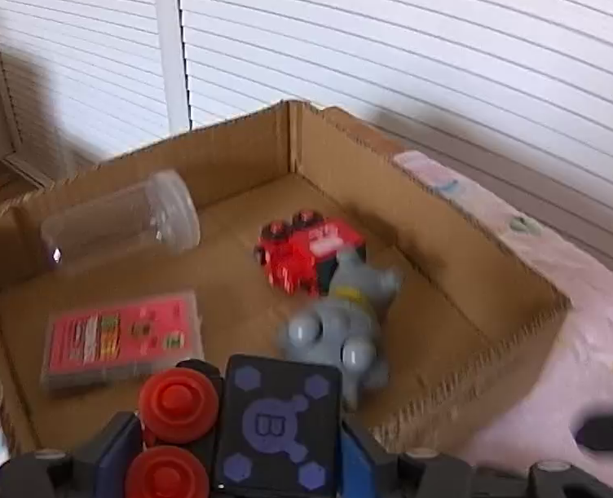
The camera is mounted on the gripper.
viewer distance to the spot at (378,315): 31.4 centimeters
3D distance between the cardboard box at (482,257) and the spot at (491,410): 8.1 centimeters
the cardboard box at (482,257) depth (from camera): 31.6 centimeters
